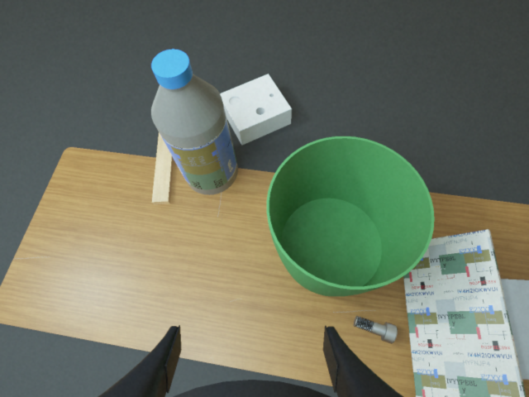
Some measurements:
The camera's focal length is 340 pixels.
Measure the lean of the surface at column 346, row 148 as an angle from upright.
3°

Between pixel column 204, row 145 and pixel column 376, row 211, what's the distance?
19.9 centimeters

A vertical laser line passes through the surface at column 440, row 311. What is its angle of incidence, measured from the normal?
43°

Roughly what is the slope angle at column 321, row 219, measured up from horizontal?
0°

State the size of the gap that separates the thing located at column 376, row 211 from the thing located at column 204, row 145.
7.1 centimeters

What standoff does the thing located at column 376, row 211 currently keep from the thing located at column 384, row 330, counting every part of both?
2.1 centimeters

